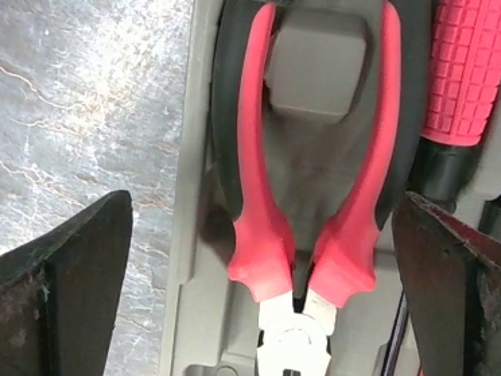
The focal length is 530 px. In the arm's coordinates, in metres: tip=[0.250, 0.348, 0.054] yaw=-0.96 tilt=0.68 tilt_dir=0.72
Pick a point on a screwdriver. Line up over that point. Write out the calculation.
Screwdriver: pixel (476, 19)
Going straight down, the gripper lands at: (263, 195)
Error right in the image ≈ 0.059 m
Error up in the image ≈ 0.051 m
Image right, in the arm's axes = (cos(yaw), sin(yaw)) = (cos(-0.96), sin(-0.96)) = (0.574, -0.819)
Image up, in the arm's axes = (-sin(yaw), cos(yaw)) = (0.819, 0.574)
Move = error right × image right + error up × image up = 0.059 × (0.574, -0.819) + 0.051 × (0.819, 0.574) = (0.076, -0.019) m
New position = tip + move = (0.250, 0.348) + (0.076, -0.019) = (0.326, 0.329) m
Length of the move = √(0.076² + (-0.019)²) = 0.078 m
Lined up already (within 0.02 m)? 0.078 ≥ 0.02, so no
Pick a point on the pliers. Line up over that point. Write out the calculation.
Pliers: pixel (292, 355)
Going straight down, the gripper lands at: (263, 195)
Error right in the image ≈ 0.010 m
Error up in the image ≈ -0.054 m
Image right, in the arm's axes = (cos(yaw), sin(yaw)) = (cos(-0.96), sin(-0.96)) = (0.574, -0.819)
Image up, in the arm's axes = (-sin(yaw), cos(yaw)) = (0.819, 0.574)
Move = error right × image right + error up × image up = 0.010 × (0.574, -0.819) + (-0.054) × (0.819, 0.574) = (-0.038, -0.039) m
New position = tip + move = (0.250, 0.348) + (-0.038, -0.039) = (0.212, 0.309) m
Length of the move = √((-0.038)² + (-0.039)²) = 0.054 m
Lined up already (within 0.02 m)? 0.054 ≥ 0.02, so no
